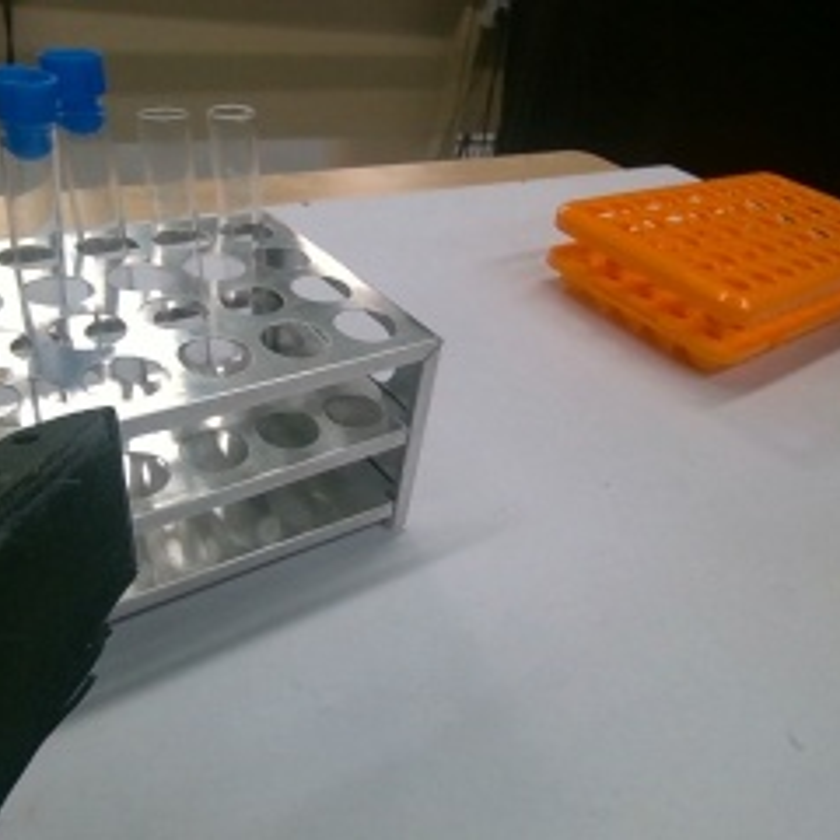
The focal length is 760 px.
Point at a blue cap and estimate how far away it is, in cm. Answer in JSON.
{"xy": [22, 89], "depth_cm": 18.6}
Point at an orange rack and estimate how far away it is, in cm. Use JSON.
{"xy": [726, 264], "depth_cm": 39.3}
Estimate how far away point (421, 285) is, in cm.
42.0
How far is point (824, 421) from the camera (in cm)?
37.4
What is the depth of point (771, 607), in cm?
26.2
